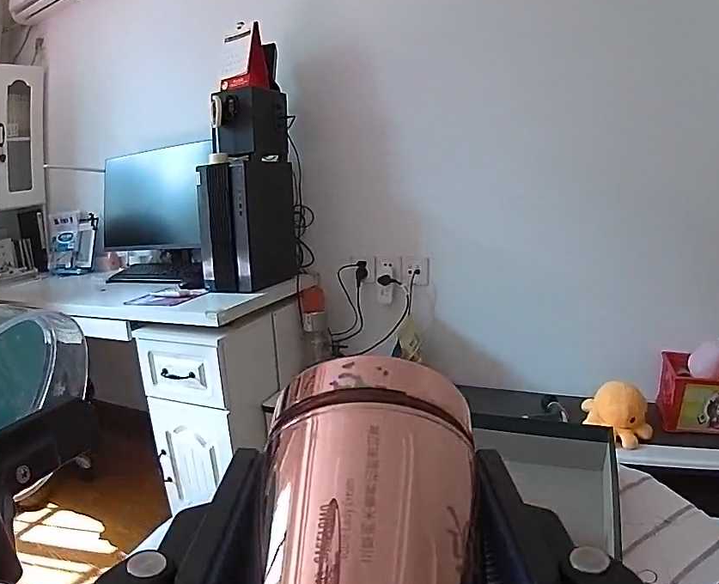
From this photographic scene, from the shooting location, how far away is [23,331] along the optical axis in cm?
13.9

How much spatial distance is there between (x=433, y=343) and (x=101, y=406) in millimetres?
1694

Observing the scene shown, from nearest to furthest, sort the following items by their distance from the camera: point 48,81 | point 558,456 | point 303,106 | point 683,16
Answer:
point 558,456
point 683,16
point 303,106
point 48,81

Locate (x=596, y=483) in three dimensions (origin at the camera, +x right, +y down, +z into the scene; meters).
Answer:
(0.255, 0.201, 0.501)

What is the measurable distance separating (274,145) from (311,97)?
25.2 cm

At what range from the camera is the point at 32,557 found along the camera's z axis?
4.207 ft

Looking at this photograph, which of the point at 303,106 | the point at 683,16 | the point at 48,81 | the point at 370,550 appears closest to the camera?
the point at 370,550

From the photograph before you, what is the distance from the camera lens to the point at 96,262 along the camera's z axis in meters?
2.11

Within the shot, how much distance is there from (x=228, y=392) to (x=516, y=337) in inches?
33.59

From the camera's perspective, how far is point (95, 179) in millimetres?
2103

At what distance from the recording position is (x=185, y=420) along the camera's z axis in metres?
1.37

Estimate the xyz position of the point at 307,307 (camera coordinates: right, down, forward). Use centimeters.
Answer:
(-16.2, 4.9, 163.5)

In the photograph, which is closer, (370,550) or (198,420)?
(370,550)

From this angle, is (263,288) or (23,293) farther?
(23,293)

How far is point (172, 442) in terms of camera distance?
4.636 feet

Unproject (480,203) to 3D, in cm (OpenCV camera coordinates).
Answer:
(35.6, -26.5, 152.3)

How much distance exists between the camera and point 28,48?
7.148ft

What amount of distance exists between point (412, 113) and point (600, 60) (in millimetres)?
595

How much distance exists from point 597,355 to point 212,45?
170.2 centimetres

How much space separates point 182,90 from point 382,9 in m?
0.82

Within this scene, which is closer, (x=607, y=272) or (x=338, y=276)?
(x=607, y=272)

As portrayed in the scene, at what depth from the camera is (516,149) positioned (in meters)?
1.46

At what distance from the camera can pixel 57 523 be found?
1.48m
